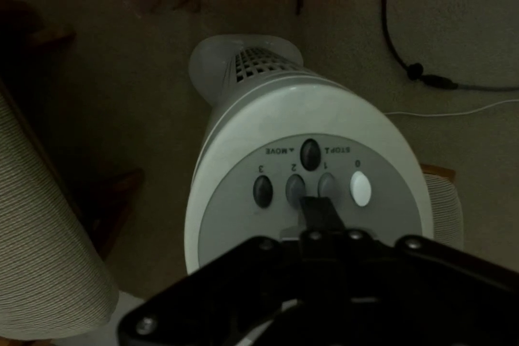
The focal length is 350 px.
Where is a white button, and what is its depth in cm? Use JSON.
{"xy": [359, 183], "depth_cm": 19.1}
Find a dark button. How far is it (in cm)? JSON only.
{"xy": [263, 186], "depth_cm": 19.3}
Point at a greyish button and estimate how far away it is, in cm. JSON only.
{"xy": [295, 184], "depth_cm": 19.2}
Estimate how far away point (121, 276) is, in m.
1.125
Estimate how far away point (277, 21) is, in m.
0.826
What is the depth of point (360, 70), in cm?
88.3
